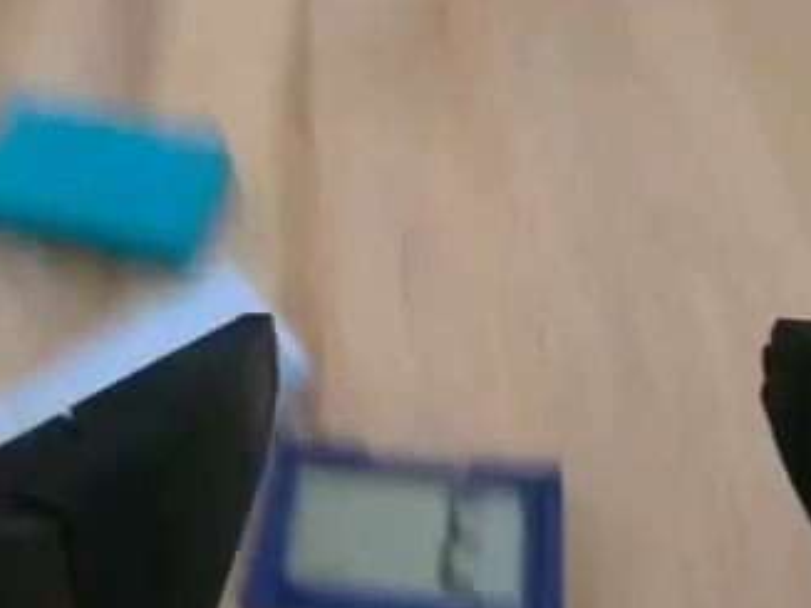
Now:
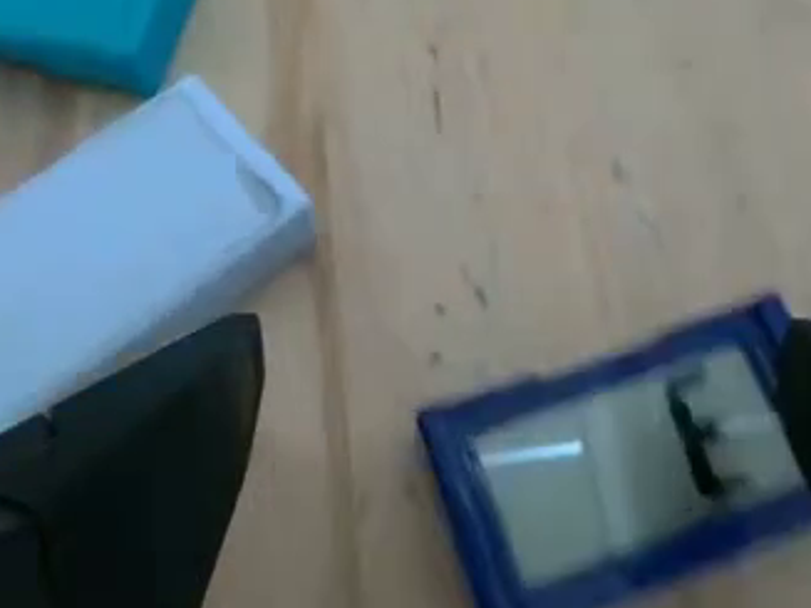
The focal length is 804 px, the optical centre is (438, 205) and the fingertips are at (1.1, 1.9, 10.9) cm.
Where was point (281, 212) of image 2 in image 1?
[285, 365]
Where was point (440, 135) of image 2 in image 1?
[406, 306]
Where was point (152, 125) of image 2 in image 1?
[195, 299]
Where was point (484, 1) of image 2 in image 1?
[443, 203]
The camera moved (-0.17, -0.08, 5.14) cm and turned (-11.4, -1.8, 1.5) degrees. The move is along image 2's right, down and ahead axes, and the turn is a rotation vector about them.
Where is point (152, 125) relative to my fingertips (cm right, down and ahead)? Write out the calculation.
In image 1: (195, 299)
Lens distortion: small
Corrected for the turn = (195, 299) rotated by (11.4, 1.8, -1.5) degrees = (224, 144)
Disparity in x = 224 - 152 = 72 px
Pixels from centre = 224 - 438 = -214 px
Depth = (focal length * move right - pixels from centre * move ahead) / disparity = (804 * (-0.17) - (-214) * 5.14) / 72 = (-136.68 - (-1099.96)) / 72 = 963.28 / 72 = 13.4 cm
Right of the camera = (x - centre x) * depth / focal length = (152 - 438) * 13.4 / 804 = -4.8 cm
Down from the camera = (y - centre y) * depth / focal length = (125 - 205) * 13.4 / 804 = -1.3 cm
Offset = (right, down, depth) - fingertips = (-4.8, -1.3, 13.4) - (1.1, 1.9, 10.9) = (-5.9, -3.2, 2.5) cm
Is that point where the fingertips would close? no
